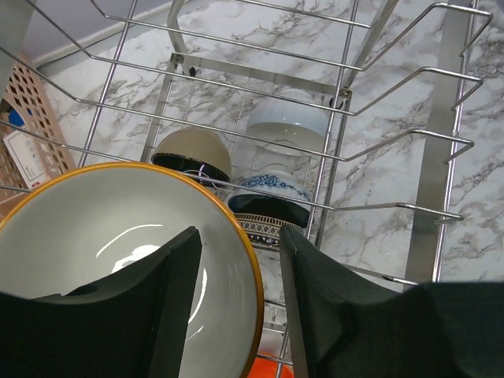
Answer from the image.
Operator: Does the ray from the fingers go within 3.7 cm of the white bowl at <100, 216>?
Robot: no
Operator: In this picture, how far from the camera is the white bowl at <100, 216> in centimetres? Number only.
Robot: 14.1
